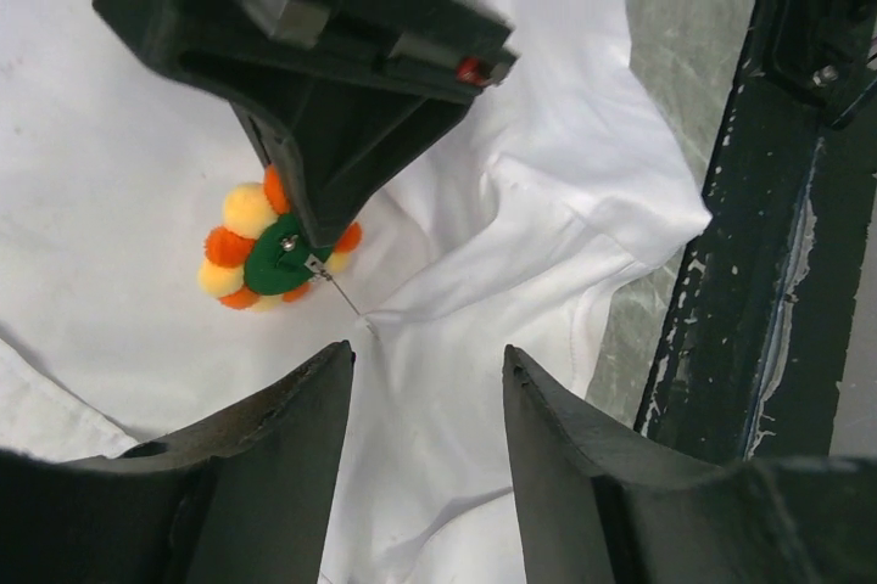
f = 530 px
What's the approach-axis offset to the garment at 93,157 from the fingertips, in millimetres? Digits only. 97
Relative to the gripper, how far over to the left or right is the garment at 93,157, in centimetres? 14.0 left
